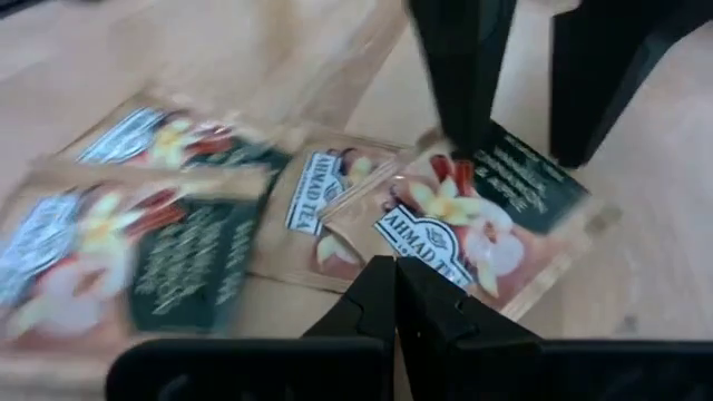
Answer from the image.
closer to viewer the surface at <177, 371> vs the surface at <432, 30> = The surface at <177, 371>
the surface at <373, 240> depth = 10.4 cm
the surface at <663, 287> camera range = 11.2 cm
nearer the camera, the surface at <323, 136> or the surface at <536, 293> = The surface at <536, 293>
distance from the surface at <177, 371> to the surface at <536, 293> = 9.7 cm
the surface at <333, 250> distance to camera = 10.4 cm
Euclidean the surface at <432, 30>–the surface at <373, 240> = 6.6 cm
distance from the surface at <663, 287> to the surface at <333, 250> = 10.4 cm
